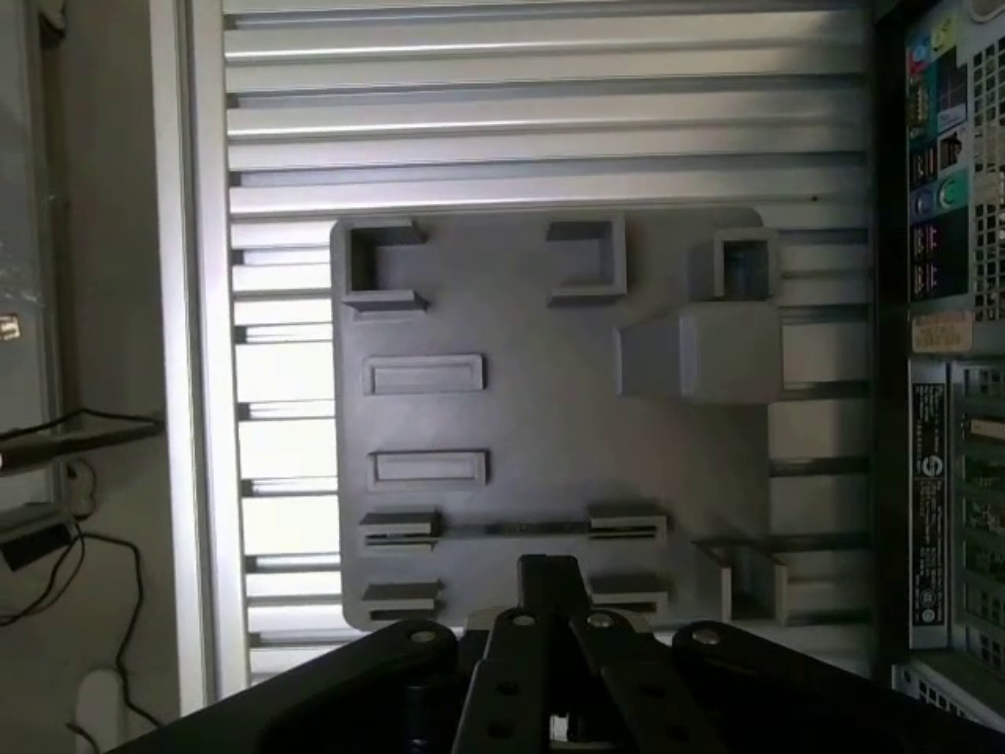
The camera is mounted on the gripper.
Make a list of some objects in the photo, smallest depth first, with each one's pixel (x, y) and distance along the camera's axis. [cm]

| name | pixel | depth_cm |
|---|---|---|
| gray plastic fixture board | [595, 387] | 30.8 |
| white power strip | [80, 487] | 115.7 |
| white power strip | [101, 712] | 117.8 |

